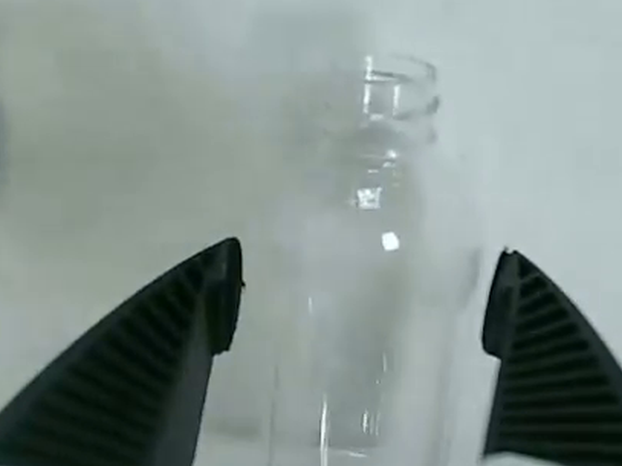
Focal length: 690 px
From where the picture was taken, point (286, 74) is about 5.4 inches away.
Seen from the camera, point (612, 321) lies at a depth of 6.4 inches.
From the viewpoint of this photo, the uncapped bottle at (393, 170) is 5.7 inches away.
